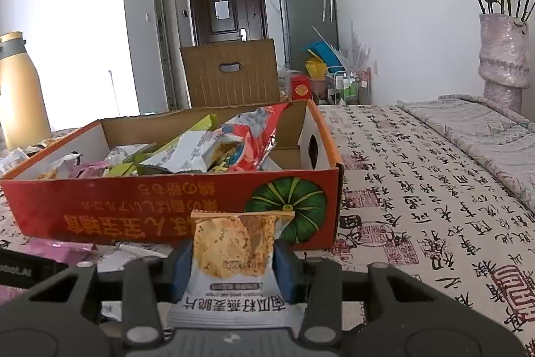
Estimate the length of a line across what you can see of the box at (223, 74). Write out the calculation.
True size ≈ 37.1 cm
Edges: (186, 78), (276, 70)
Apparent size = sqrt((276 - 186)^2 + (78 - 70)^2) = 90 px
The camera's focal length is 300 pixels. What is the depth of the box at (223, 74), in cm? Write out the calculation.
Distance = focal length * true size / apparent size = 300 * 37.1 / 90 = 123.7 cm
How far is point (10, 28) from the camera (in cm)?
249.7
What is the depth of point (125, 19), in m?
2.438
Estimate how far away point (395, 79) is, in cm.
138.0
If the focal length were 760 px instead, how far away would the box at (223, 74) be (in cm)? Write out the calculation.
Distance = focal length * true size / apparent size = 760 * 37.1 / 90 = 313.3 cm
